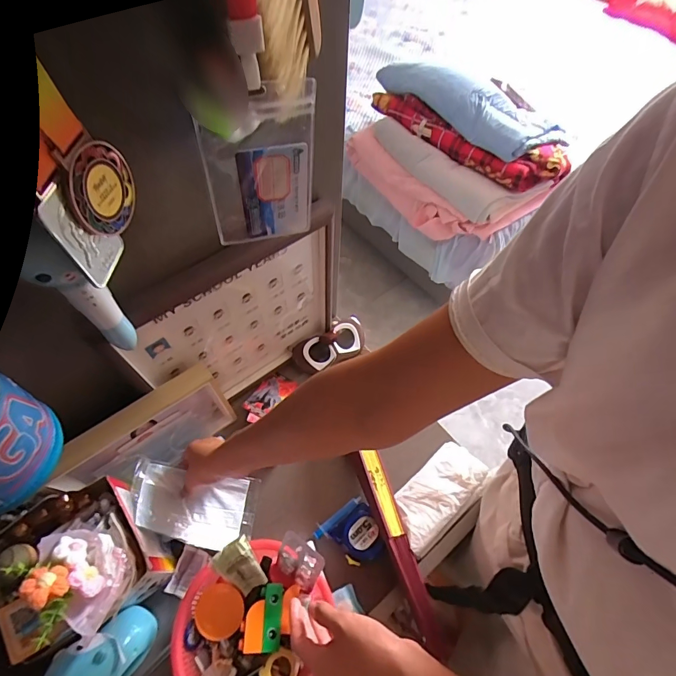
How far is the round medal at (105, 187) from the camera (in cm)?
28.5
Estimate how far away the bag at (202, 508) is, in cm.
52.7
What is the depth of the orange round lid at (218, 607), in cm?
46.4
